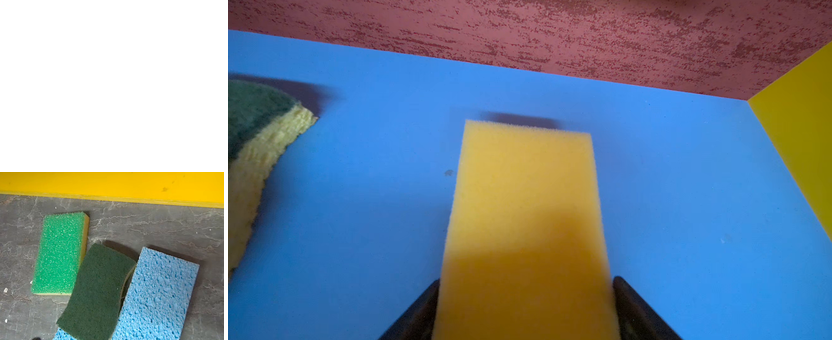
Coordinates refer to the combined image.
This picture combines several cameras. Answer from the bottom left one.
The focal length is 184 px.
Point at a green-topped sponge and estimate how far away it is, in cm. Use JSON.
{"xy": [60, 253], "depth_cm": 26.6}
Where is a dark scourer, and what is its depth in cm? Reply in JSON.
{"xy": [96, 295], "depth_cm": 22.9}
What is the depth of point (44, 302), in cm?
26.8
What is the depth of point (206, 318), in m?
0.218
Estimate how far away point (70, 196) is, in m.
0.314
